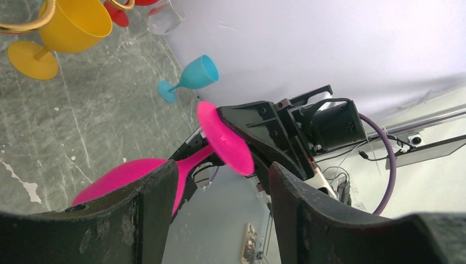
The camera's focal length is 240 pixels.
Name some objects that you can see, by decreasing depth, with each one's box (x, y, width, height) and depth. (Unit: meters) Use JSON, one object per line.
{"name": "red plastic goblet", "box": [104, 0, 60, 27], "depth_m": 0.645}
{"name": "blue plastic goblet", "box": [158, 55, 61, 48], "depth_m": 0.630}
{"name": "clear wine glass", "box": [119, 0, 66, 55], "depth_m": 0.600}
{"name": "yellow plastic goblet", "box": [8, 0, 105, 80], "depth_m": 0.325}

